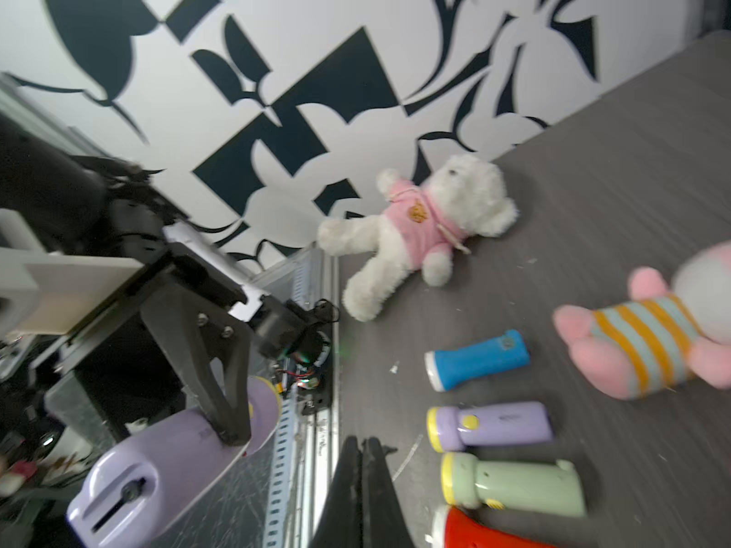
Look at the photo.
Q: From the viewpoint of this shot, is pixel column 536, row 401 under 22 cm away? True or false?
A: false
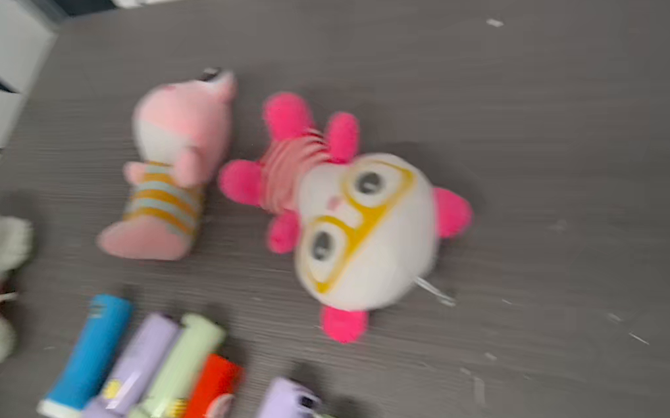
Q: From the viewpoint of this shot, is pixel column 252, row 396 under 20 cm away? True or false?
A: false
